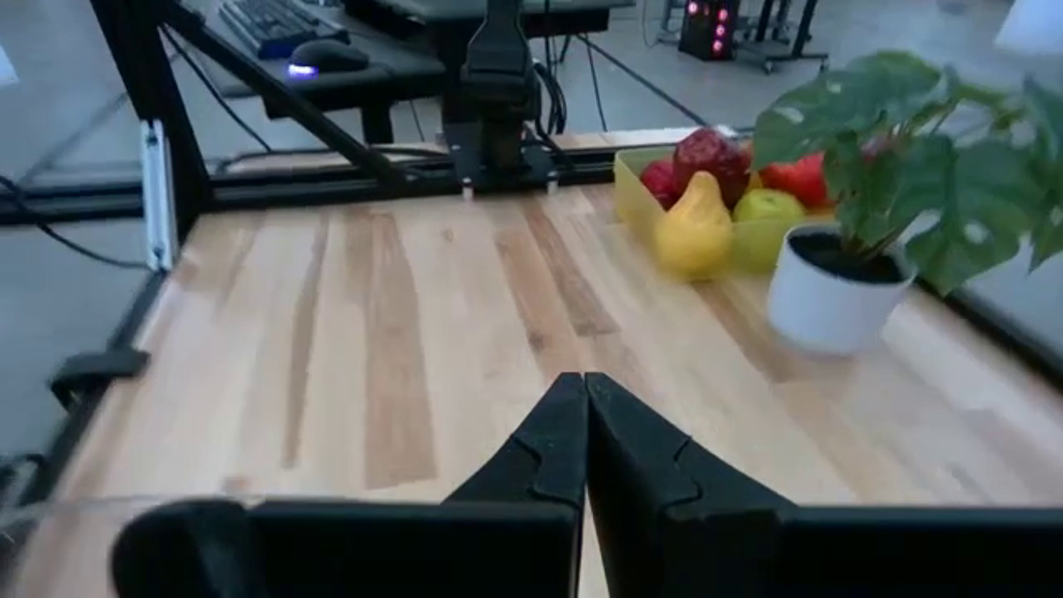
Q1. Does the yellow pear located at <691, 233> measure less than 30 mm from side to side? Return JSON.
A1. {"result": false}

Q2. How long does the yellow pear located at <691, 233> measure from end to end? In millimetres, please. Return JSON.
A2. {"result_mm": 97}

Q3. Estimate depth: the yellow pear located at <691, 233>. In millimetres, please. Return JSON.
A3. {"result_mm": 505}

